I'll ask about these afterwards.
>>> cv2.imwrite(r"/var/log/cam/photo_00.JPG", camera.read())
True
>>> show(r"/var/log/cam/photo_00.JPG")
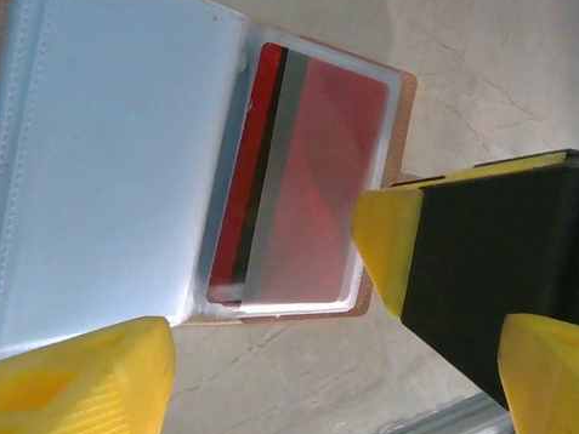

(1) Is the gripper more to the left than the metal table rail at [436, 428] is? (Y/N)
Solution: Y
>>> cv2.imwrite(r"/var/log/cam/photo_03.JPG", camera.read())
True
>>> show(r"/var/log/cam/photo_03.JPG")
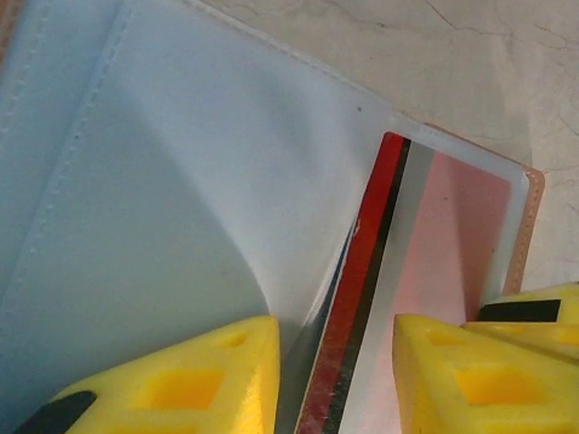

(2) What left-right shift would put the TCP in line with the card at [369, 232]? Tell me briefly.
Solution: Roughly 0.8 cm right.
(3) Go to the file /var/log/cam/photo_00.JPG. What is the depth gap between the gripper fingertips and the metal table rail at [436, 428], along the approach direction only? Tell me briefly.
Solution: Close to 9.8 cm.
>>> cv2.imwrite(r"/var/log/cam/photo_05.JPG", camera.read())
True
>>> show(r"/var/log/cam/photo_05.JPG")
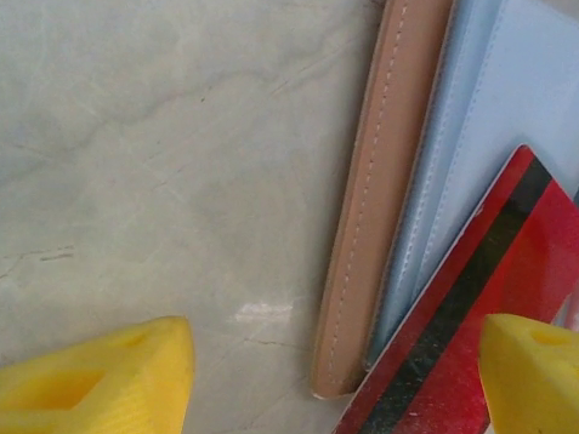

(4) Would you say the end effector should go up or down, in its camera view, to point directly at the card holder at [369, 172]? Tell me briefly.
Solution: Up, in its own frame.
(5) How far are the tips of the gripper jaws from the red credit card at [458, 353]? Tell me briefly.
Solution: That's about 4.5 cm.
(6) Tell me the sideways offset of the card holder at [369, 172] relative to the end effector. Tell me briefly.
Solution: It comes to 0.8 cm right.
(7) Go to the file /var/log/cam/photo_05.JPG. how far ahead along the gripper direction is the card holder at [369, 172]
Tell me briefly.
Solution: About 2.8 cm.
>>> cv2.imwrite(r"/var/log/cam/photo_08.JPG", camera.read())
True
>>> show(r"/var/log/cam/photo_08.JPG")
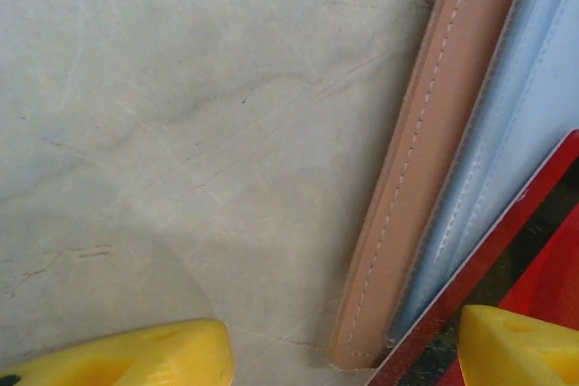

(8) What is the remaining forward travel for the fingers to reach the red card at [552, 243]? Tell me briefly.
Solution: 1.5 cm.
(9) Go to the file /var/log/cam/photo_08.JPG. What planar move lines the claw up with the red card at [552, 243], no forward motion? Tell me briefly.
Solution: Just 5.3 cm right and 1.2 cm up.
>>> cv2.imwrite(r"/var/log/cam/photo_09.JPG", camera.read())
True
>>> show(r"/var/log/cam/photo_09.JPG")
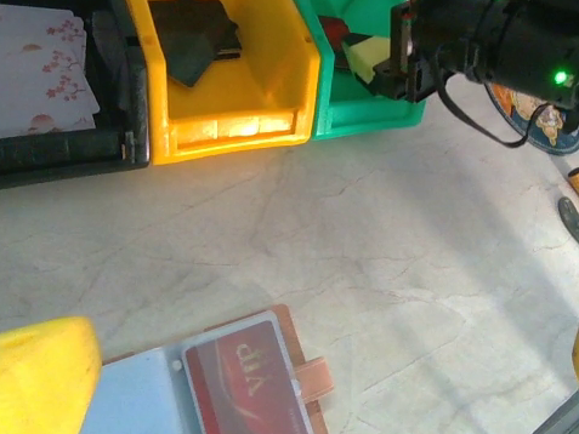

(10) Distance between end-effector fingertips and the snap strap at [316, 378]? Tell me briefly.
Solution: Around 23.2 cm, I'd say.
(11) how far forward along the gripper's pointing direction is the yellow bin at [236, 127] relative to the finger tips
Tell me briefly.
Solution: That'd be 23.4 cm.
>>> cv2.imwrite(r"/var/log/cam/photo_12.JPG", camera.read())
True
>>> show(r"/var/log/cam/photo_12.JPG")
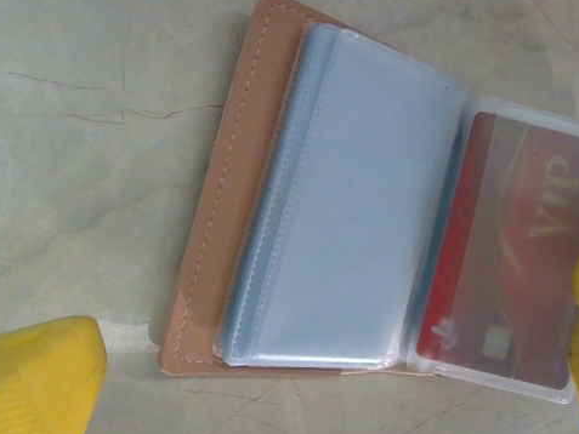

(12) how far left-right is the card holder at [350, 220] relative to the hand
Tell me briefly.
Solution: 0.5 cm right or so.
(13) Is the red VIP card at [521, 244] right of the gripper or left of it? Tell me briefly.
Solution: Right, as far as I can tell.
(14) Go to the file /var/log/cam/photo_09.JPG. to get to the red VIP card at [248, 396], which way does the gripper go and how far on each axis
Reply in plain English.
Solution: 4.9 cm left, 17.3 cm down and 12.1 cm forward to reach the red VIP card at [248, 396].
